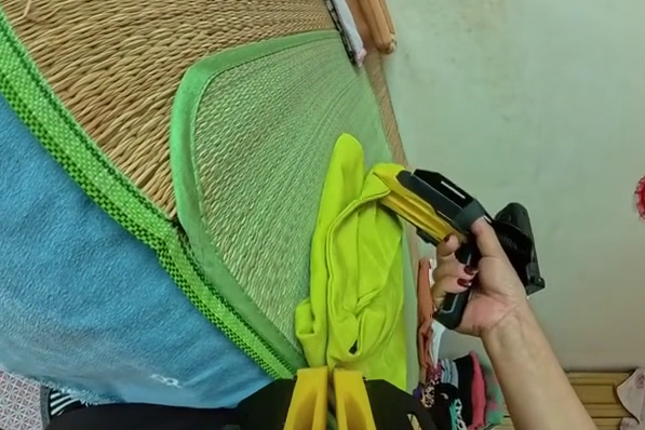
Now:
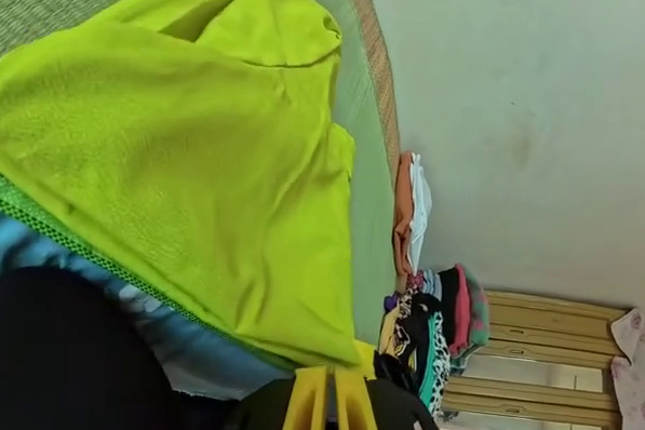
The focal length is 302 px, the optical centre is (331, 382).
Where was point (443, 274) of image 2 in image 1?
[458, 361]
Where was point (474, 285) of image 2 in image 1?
[487, 370]
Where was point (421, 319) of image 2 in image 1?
[443, 407]
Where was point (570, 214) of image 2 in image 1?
[569, 296]
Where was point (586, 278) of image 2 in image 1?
[589, 349]
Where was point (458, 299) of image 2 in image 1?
[474, 384]
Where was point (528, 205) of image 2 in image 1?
[532, 294]
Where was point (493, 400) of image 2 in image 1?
out of view
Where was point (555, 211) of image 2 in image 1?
[556, 295]
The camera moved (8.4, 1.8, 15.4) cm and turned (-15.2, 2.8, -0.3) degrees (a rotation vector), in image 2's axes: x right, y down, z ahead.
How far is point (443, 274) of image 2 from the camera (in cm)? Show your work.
Match in image 1: (458, 361)
Lens distortion: too large to triangulate
Estimated depth ≈ 157.0 cm
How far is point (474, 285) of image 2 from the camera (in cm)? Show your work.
Match in image 1: (487, 370)
Lens distortion: too large to triangulate
Estimated depth ≈ 150.6 cm
